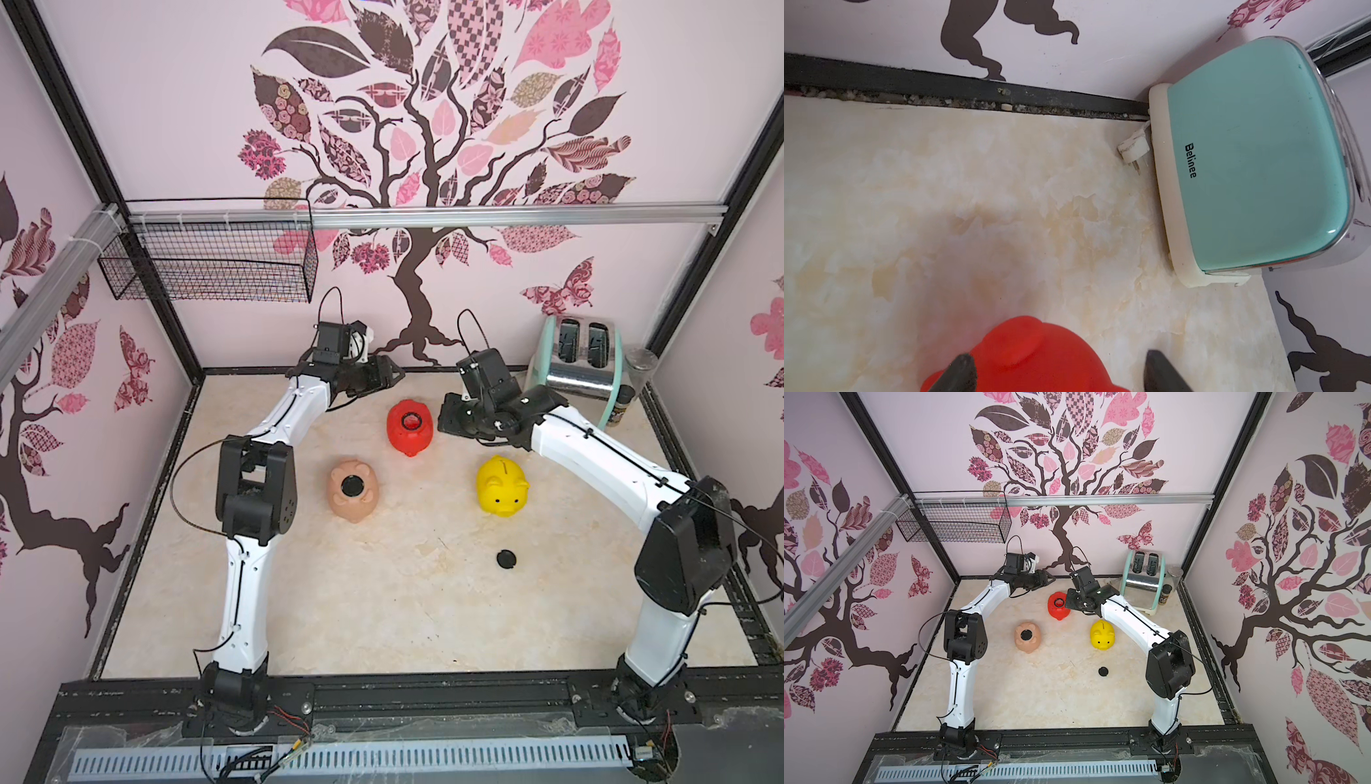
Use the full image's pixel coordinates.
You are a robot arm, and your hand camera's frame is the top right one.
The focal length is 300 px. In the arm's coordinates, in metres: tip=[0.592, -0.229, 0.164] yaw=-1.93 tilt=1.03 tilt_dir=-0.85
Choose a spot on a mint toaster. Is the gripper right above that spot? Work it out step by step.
Mint toaster: pixel (1253, 158)
Spot straight below the gripper: (923, 351)
Error right in the picture ≈ 0.292 m
Error up in the picture ≈ 0.176 m
Picture right, in the arm's axes = (cos(yaw), sin(yaw)) = (cos(-1.93), sin(-1.93)) = (-0.352, -0.936)
Picture up, in the arm's axes = (-sin(yaw), cos(yaw)) = (0.936, -0.352)
Move = error right × picture right + error up × picture up = 0.292 × (-0.352, -0.936) + 0.176 × (0.936, -0.352) = (0.062, -0.335) m
Goal = tip + move = (0.592, -0.229) + (0.062, -0.335) = (0.654, -0.564) m
Distance to move = √(0.062² + (-0.335)²) = 0.341 m
Lined up (within 0.02 m)? 0.341 ≥ 0.02, so no
